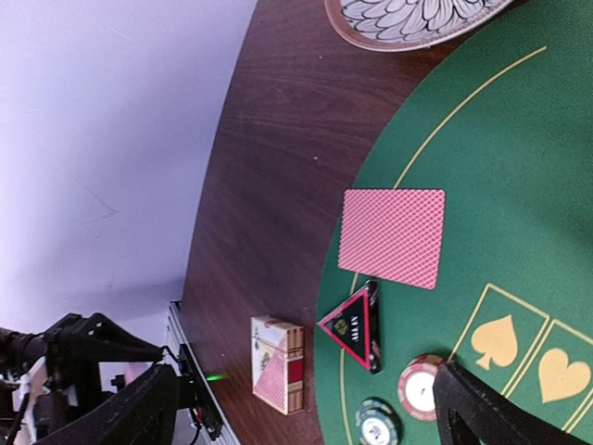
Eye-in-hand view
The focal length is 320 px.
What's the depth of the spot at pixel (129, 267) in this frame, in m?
Estimated at 0.567 m.
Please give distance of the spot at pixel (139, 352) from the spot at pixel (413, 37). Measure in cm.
Best guess: 31.5 cm.
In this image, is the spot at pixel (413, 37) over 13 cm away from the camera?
Yep
